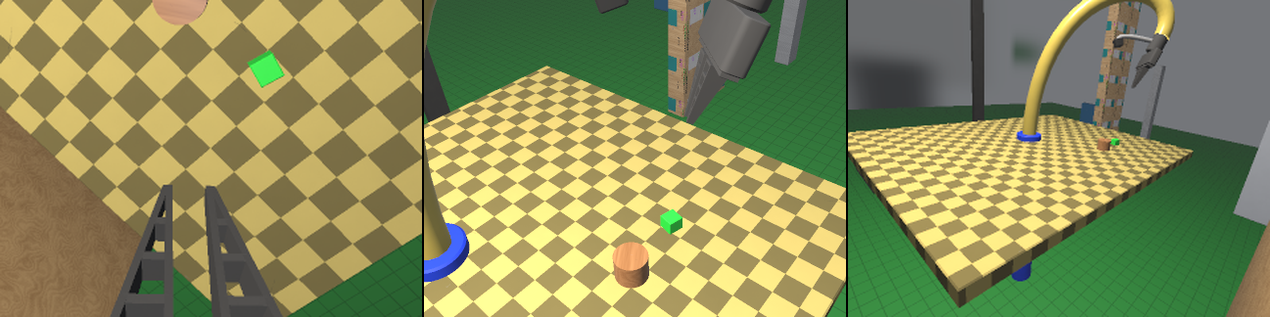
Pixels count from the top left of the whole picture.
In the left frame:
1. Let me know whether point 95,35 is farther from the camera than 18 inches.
No
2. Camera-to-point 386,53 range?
Around 12.8 inches
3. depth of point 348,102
Around 13.5 inches
